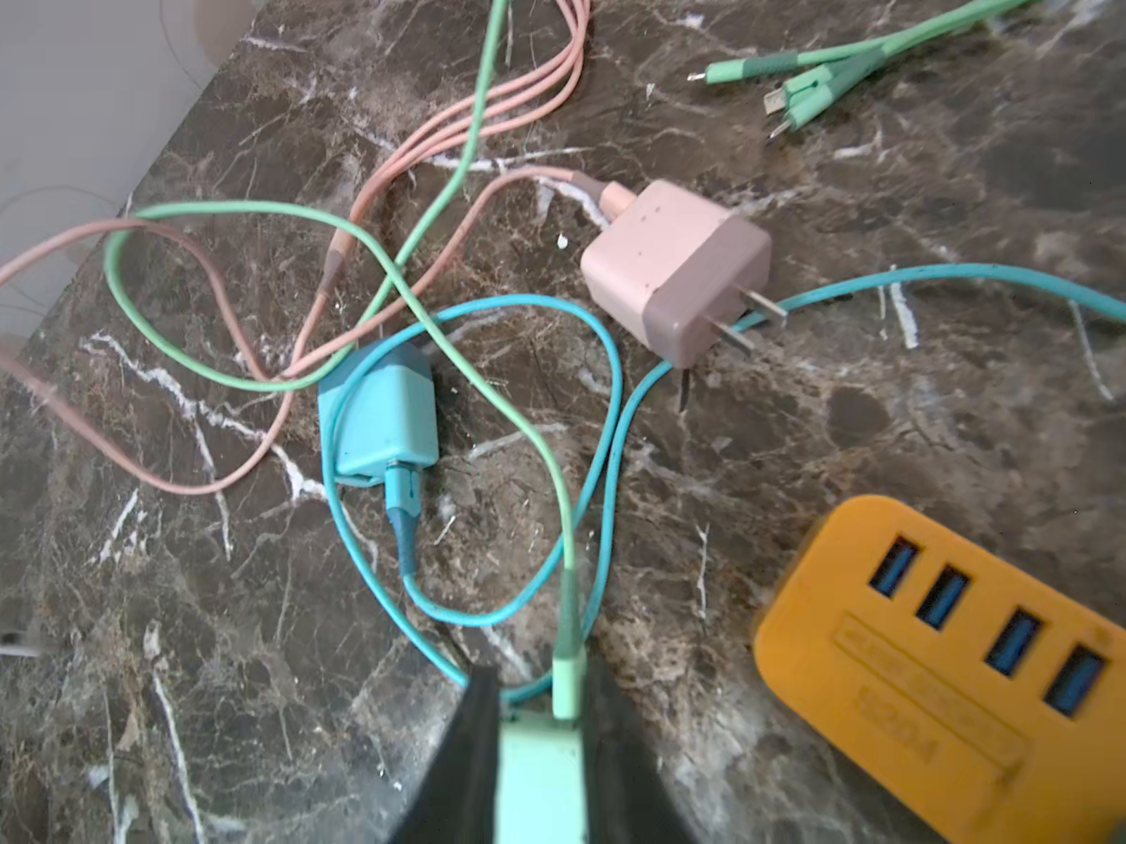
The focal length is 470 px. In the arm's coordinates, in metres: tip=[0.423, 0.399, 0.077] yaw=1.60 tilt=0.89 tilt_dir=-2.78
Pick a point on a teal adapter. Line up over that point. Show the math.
Teal adapter: at (388, 432)
Spot straight below the gripper: (575, 670)
Error right in the image: about -0.070 m
Error up in the image: about 0.069 m
Image right, in the arm's axes = (cos(yaw), sin(yaw)) = (cos(1.60), sin(1.60)) = (-0.029, 1.000)
Image up, in the arm's axes = (-sin(yaw), cos(yaw)) = (-1.000, -0.029)
Move = error right * image right + error up * image up = -0.070 * (-0.029, 1.000) + 0.069 * (-1.000, -0.029) = (-0.067, -0.072) m
New position = tip + move = (0.423, 0.399) + (-0.067, -0.072) = (0.356, 0.327) m
Length of the move = sqrt((-0.067)^2 + (-0.072)^2) = 0.098 m
Lined up before moving (within 0.02 m)? 0.098 >= 0.02, so no
